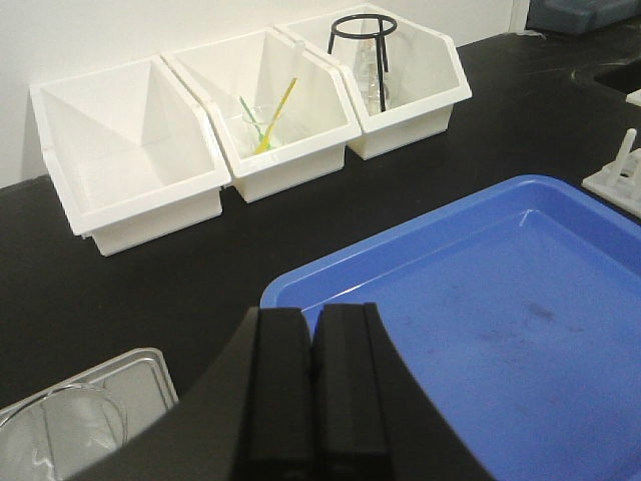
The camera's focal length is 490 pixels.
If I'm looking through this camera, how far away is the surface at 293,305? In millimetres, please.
Roughly 424 mm.
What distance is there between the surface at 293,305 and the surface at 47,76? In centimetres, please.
Roughly 42.1 cm.
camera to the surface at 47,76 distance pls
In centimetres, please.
Roughly 59.3 cm.
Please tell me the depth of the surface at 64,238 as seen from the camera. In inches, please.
Roughly 21.3 in.
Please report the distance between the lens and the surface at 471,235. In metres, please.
Roughly 0.488 m.
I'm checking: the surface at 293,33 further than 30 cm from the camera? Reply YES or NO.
YES.
